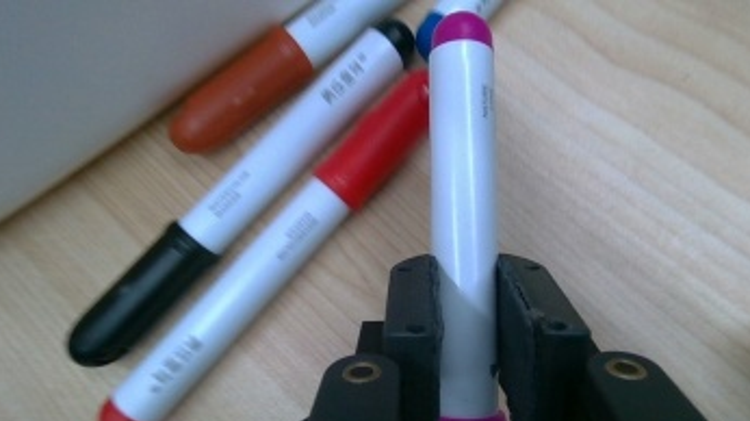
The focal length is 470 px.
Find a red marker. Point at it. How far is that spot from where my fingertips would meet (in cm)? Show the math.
Where the fingertips would meet: pixel (461, 296), depth: about 11.2 cm
Red marker: pixel (352, 172), depth: about 13.2 cm
Forward = object depth - fingertip depth = 13.2 - 11.2 = 2.0 cm
Right of the fingertips: about -2.9 cm
Down from the fingertips: about -3.3 cm
Total distance = sqrt(forward^2 + right^2 + down^2) = sqrt(2.0^2 + (-2.9)^2 + (-3.3)^2) = 4.8 cm
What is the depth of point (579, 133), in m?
0.15
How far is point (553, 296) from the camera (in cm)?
8.5
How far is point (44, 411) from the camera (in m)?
0.14
